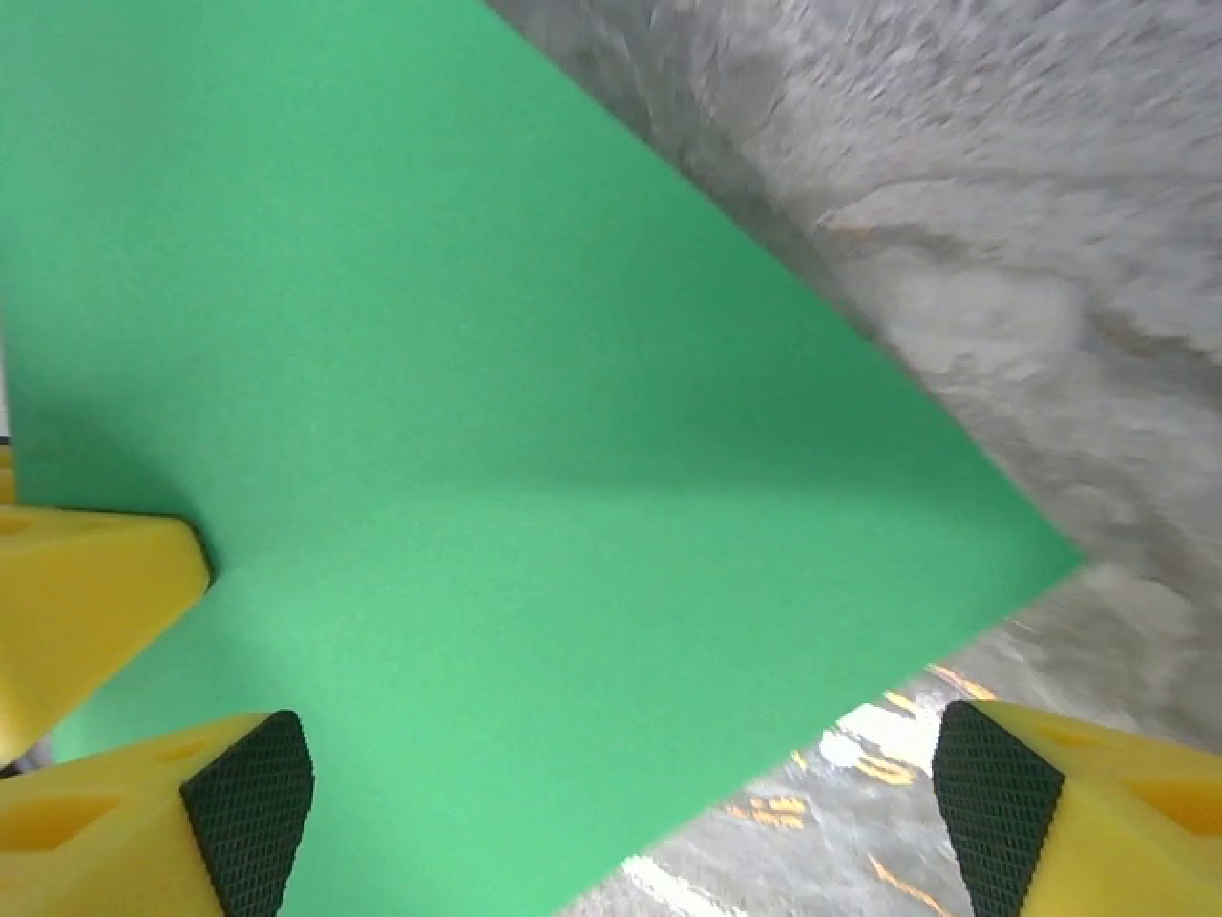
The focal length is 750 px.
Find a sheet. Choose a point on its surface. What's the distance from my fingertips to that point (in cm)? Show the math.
Where the fingertips would meet: at (622, 741), depth ≈ 9.3 cm
Sheet: at (478, 440), depth ≈ 12.0 cm
Ahead = object depth - fingertip depth = 12.0 - 9.3 = 2.7 cm
Right of the fingertips ≈ -2.3 cm
Down from the fingertips ≈ -3.8 cm
Straight-line distance = sqrt(ahead^2 + right^2 + down^2) = sqrt(2.7^2 + (-2.3)^2 + (-3.8)^2) = 5.2 cm
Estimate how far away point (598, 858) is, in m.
0.148
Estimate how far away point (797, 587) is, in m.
0.116
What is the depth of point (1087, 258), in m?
0.094
